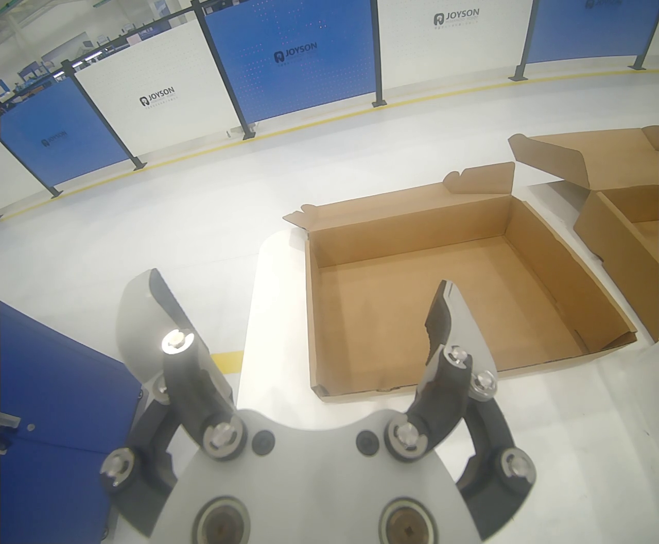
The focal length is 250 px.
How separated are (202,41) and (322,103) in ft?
4.09

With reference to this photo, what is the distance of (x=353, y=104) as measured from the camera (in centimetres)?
269.1

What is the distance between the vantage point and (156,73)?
2280mm

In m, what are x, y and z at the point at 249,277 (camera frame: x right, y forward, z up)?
(-0.403, 1.445, -0.036)

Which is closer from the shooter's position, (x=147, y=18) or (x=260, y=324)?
(x=260, y=324)

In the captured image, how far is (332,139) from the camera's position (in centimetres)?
234.9

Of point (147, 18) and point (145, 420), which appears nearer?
point (145, 420)

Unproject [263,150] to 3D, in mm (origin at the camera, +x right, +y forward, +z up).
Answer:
(-573, 2525, 1252)

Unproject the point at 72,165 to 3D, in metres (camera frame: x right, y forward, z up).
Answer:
(-3.117, 2.894, 1.343)

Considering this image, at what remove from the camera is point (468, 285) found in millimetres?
342

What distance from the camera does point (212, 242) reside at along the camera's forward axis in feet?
5.67

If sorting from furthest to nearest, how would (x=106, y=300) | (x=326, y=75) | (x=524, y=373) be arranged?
1. (x=326, y=75)
2. (x=106, y=300)
3. (x=524, y=373)

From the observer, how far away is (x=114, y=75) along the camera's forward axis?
2241mm

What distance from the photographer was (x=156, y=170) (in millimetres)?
2793

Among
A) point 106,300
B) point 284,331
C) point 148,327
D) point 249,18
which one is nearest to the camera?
point 148,327

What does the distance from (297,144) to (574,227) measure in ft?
8.13

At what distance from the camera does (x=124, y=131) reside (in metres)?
2.69

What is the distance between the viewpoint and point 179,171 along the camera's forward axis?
103.56 inches

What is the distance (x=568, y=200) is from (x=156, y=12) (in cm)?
338.8

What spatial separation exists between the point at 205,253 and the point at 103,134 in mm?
2466

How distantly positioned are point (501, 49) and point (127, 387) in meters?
3.89

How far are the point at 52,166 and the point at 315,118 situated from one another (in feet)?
11.09

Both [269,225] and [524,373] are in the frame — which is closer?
[524,373]
